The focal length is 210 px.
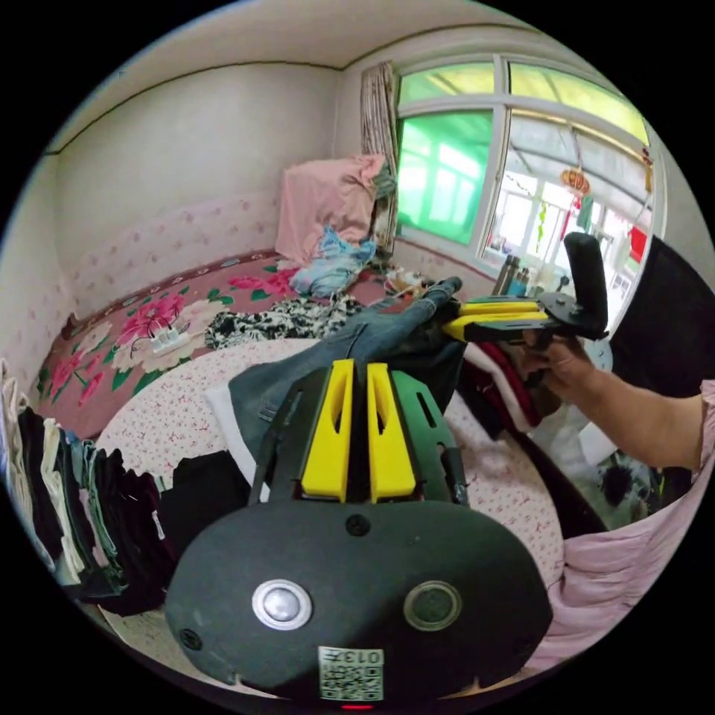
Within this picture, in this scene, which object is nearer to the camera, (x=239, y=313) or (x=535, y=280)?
(x=535, y=280)

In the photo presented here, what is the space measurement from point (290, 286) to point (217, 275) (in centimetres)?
80.6

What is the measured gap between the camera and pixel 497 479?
0.40 metres

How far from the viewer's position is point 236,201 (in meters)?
1.39

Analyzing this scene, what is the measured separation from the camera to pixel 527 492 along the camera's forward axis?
0.36 metres

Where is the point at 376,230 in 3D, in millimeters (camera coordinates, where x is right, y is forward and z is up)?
(122, 1402, 1004)

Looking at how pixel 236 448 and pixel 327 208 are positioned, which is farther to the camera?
pixel 327 208

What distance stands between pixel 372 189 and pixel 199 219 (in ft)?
5.09

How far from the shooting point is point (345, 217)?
128.3cm

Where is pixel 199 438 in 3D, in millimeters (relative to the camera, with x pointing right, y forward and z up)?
(-389, 401, -182)

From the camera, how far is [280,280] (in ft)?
4.26

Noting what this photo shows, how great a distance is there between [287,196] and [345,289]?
124.4 centimetres

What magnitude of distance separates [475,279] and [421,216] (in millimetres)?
699

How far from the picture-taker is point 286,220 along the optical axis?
61.59 inches

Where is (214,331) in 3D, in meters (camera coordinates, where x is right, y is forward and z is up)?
(-0.656, 0.806, 0.142)

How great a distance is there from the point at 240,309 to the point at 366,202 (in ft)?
3.70

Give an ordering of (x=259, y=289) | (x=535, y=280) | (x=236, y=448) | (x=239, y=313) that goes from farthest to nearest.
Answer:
(x=259, y=289)
(x=239, y=313)
(x=535, y=280)
(x=236, y=448)

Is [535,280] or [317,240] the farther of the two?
[317,240]

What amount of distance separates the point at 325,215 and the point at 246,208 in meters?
0.92

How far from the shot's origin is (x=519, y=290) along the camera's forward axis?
725 millimetres

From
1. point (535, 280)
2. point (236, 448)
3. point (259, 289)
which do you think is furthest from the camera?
point (259, 289)

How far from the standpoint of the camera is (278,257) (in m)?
1.71

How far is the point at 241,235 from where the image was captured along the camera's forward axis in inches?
63.89
